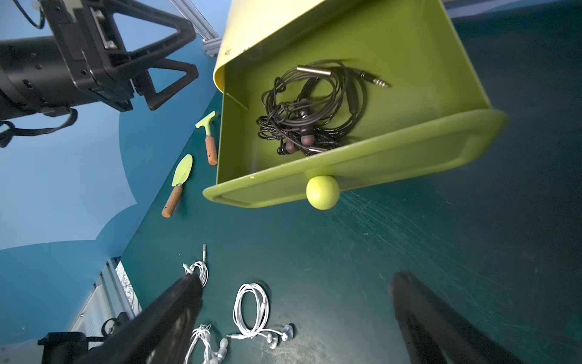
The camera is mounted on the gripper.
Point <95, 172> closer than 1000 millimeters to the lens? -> yes
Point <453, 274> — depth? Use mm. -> about 224 millimeters
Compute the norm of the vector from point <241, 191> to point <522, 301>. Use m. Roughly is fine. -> about 0.28 meters
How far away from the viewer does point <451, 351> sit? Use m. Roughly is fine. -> about 0.06 meters
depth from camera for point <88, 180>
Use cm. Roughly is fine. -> about 55 centimeters
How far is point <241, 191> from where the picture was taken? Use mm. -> about 160 millimeters
